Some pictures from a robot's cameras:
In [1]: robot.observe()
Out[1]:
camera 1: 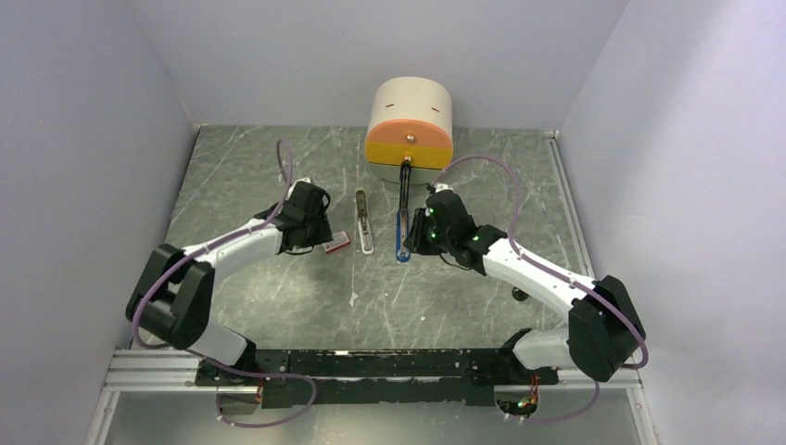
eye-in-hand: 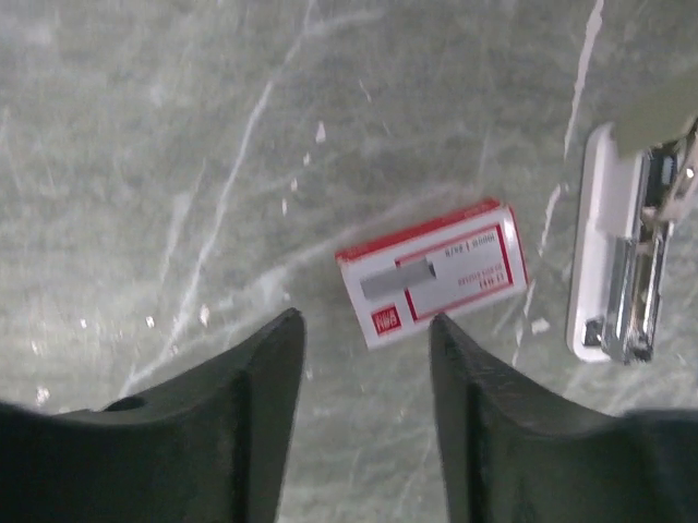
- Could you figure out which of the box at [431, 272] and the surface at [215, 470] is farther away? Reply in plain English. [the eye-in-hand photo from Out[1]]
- My answer is the box at [431, 272].
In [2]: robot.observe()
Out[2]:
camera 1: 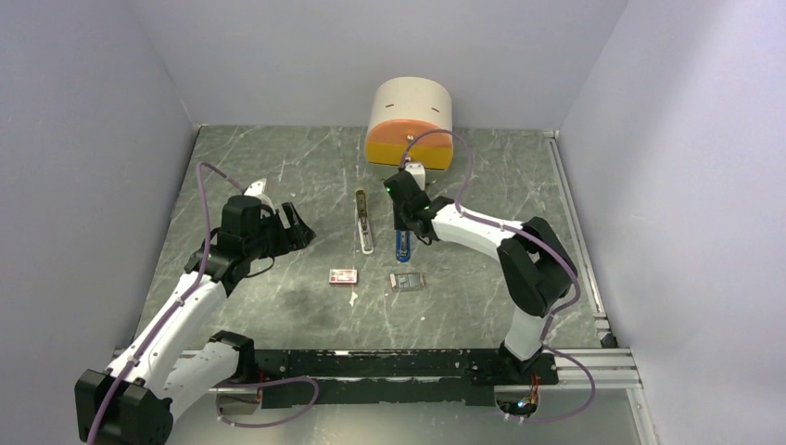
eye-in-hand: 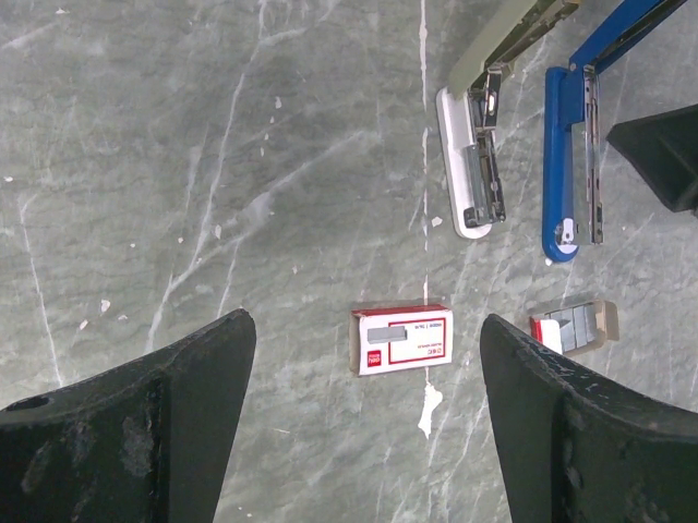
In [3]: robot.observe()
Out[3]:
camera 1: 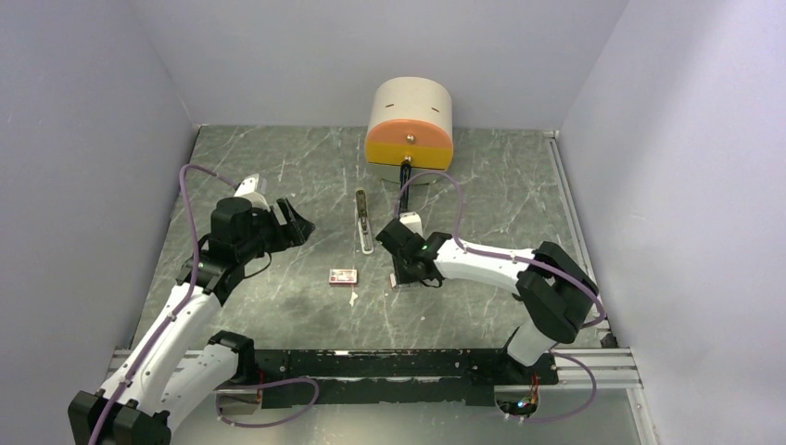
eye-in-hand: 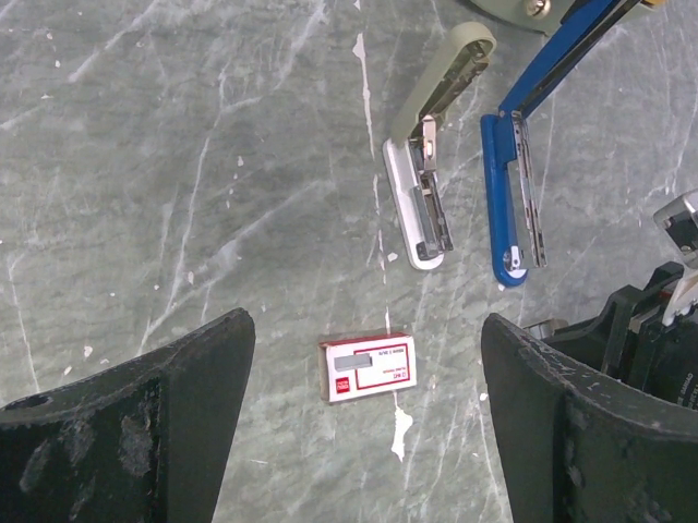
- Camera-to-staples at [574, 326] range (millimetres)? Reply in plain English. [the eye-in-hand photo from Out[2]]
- Estimated at 371 millimeters.
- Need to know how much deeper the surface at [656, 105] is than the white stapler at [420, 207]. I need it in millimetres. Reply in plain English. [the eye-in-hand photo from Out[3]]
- It's 191 millimeters deeper.
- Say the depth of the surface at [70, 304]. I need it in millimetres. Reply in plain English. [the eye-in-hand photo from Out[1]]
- It's 179 millimeters away.
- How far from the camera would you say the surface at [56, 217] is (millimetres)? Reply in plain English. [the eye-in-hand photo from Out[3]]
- Somewhere near 270 millimeters.
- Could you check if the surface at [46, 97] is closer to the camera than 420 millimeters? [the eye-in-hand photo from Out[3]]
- yep
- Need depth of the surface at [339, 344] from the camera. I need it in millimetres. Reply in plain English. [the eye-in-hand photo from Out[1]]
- It's about 198 millimeters away.
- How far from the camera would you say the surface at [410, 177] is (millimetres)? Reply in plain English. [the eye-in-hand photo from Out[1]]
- Looks like 183 millimeters.
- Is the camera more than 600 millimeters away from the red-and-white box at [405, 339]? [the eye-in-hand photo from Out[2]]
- nope
